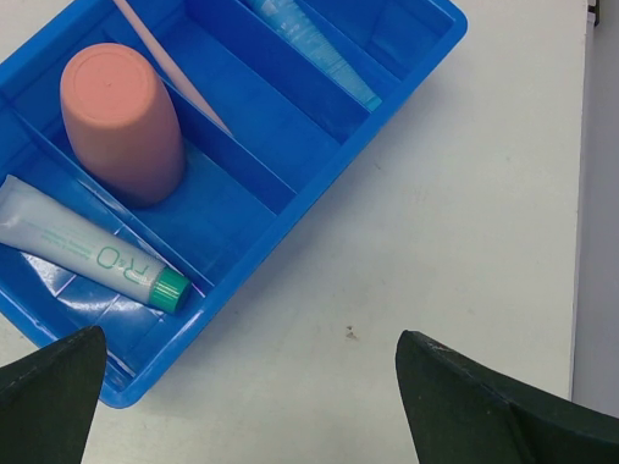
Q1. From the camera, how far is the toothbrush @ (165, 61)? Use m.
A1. It's about 0.323 metres away.

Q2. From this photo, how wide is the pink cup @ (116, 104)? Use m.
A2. 0.064 metres, roughly.

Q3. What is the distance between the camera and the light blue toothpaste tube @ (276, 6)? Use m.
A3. It's 0.374 metres away.

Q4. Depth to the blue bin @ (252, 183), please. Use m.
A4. The blue bin @ (252, 183) sits about 0.358 metres away.

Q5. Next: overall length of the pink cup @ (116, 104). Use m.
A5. I'd say 0.114 metres.

